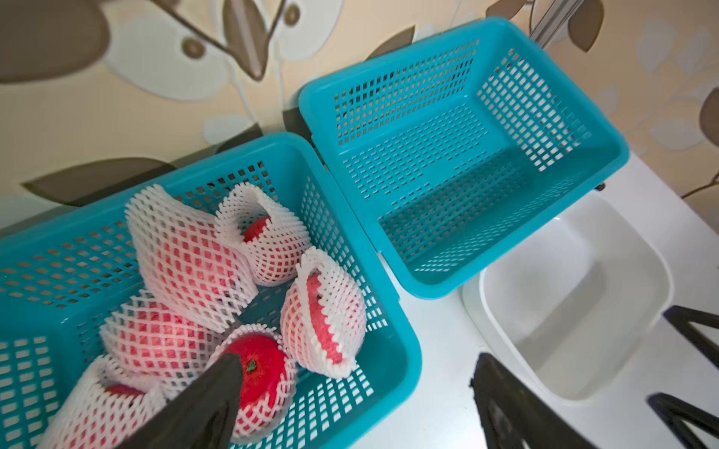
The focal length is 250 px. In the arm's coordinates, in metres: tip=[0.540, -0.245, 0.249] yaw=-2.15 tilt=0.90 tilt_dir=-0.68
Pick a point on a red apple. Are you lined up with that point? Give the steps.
Red apple: at (318, 317)
Going straight down, the gripper lands at: (340, 354)
Gap right in the image ≈ -0.019 m
Gap up in the image ≈ 0.025 m
Image right, in the arm's axes = (cos(yaw), sin(yaw)) = (cos(-2.15), sin(-2.15)) = (-0.547, -0.837)
Image up, in the arm's axes = (-sin(yaw), cos(yaw)) = (0.837, -0.547)
Move = gap right * image right + gap up * image up = -0.019 * (-0.547, -0.837) + 0.025 * (0.837, -0.547) = (0.031, 0.002) m
New position = tip + move = (0.540, -0.245) + (0.031, 0.002) = (0.571, -0.243) m
Distance to move = sqrt(0.031^2 + 0.002^2) = 0.031 m
Lined up (within 0.02 m)? 0.031 >= 0.02, so no
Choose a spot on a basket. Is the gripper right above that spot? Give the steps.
Basket: at (463, 142)
Going straight down, the gripper lands at: (340, 354)
Gap right in the image ≈ 0.203 m
Gap up in the image ≈ 0.294 m
Image right, in the arm's axes = (cos(yaw), sin(yaw)) = (cos(-2.15), sin(-2.15)) = (-0.547, -0.837)
Image up, in the arm's axes = (-sin(yaw), cos(yaw)) = (0.837, -0.547)
Move = gap right * image right + gap up * image up = 0.203 * (-0.547, -0.837) + 0.294 * (0.837, -0.547) = (0.135, -0.331) m
New position = tip + move = (0.540, -0.245) + (0.135, -0.331) = (0.675, -0.576) m
Distance to move = sqrt(0.135^2 + (-0.331)^2) = 0.357 m
Lined up (within 0.02 m)? 0.357 >= 0.02, so no
